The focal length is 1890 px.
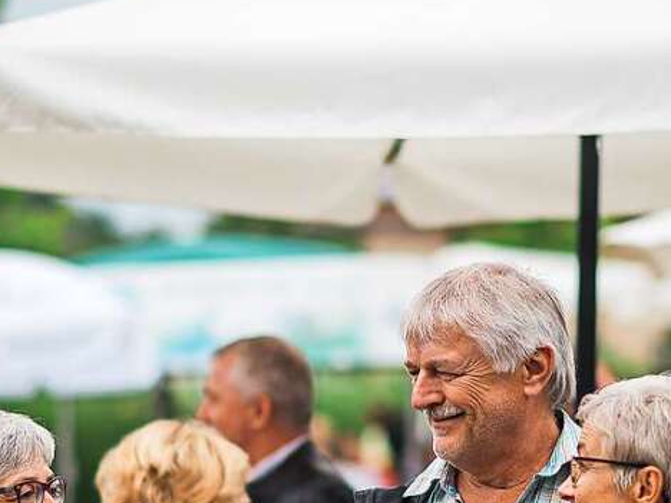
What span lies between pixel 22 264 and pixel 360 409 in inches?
692

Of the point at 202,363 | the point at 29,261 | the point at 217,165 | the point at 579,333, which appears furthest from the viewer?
the point at 202,363

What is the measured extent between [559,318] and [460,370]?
0.24m

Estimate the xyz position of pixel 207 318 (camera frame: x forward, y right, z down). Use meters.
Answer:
(15.23, -1.04, 0.54)

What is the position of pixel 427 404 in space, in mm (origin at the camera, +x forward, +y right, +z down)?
(3477, 170, 282)

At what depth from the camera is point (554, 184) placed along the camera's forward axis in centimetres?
662

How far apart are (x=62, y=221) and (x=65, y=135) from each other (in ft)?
62.1

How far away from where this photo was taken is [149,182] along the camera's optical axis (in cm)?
621

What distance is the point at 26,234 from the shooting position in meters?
22.1

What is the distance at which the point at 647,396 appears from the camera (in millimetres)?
3160

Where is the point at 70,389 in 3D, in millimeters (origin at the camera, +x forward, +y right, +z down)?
(13642, -1922, 999)

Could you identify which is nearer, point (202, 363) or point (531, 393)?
point (531, 393)

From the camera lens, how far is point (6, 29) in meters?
4.04

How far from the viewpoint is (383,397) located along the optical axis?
1163 inches

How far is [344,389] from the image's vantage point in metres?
33.1

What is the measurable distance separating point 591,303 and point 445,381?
5.39ft

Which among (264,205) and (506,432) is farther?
(264,205)

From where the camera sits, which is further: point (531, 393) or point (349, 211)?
point (349, 211)

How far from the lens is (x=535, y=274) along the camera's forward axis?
364 centimetres

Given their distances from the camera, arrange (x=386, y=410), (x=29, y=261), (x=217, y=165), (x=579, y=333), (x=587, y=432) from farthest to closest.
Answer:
(x=386, y=410), (x=29, y=261), (x=217, y=165), (x=579, y=333), (x=587, y=432)

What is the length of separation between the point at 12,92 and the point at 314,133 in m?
0.63

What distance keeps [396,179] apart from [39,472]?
11.4ft

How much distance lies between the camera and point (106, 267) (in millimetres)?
17952
